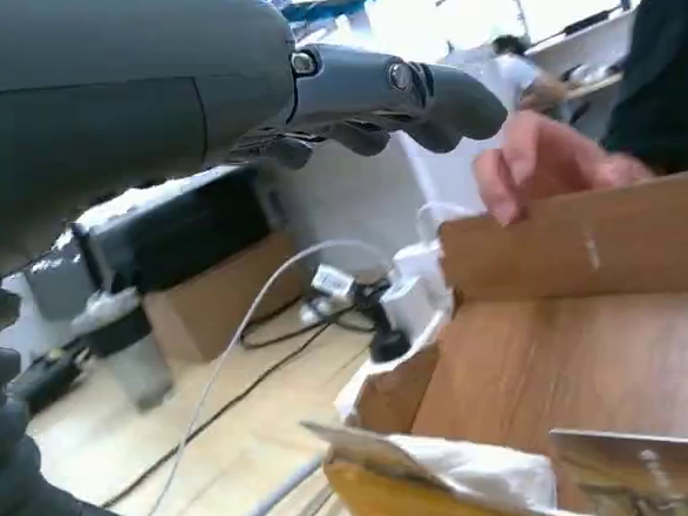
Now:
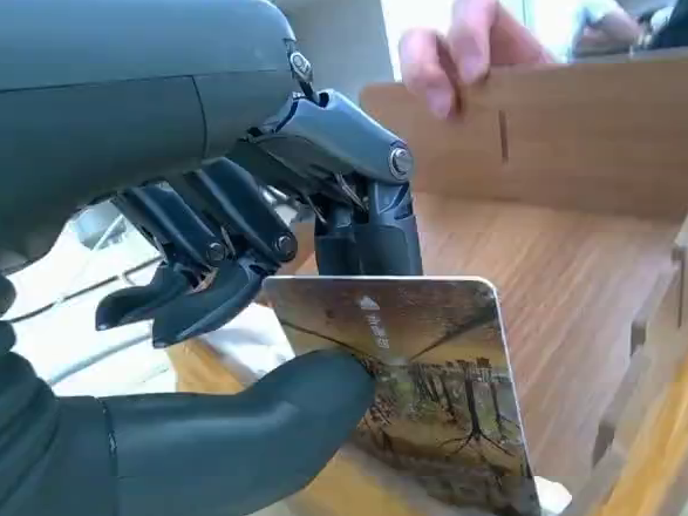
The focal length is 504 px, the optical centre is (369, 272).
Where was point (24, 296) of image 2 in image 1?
[111, 469]
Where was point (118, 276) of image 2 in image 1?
[203, 428]
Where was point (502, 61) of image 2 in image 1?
[569, 183]
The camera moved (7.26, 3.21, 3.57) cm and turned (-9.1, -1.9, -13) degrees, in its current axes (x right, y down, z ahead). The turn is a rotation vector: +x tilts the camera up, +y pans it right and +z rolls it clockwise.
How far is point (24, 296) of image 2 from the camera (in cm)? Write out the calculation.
Same point in image 1: (111, 469)
Lens distortion: small
Corrected for the turn = (111, 469) rotated by (9.1, 1.9, 13) degrees = (114, 323)
Disparity in x = 114 − 24 = 90 px
Pixels from centre = 114 − 369 = -255 px
Depth = (focal length × move right − pixels from centre × move ahead) ÷ disparity = (504 × 7.26 − (-255) × 3.57) ÷ 90 = (3659.04 − (-910.35)) ÷ 90 = 4569.39 ÷ 90 = 50.8 cm
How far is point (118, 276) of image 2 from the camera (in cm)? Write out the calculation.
Same point in image 1: (203, 428)
Lens distortion: small
Corrected for the turn = (203, 428) rotated by (9.1, 1.9, 13) degrees = (205, 306)
Disparity in x = 205 − 118 = 87 px
Pixels from centre = 205 − 369 = -164 px
Depth = (focal length × move right − pixels from centre × move ahead) ÷ disparity = (504 × 7.26 − (-164) × 3.57) ÷ 87 = (3659.04 − (-585.48)) ÷ 87 = 4244.52 ÷ 87 = 48.8 cm
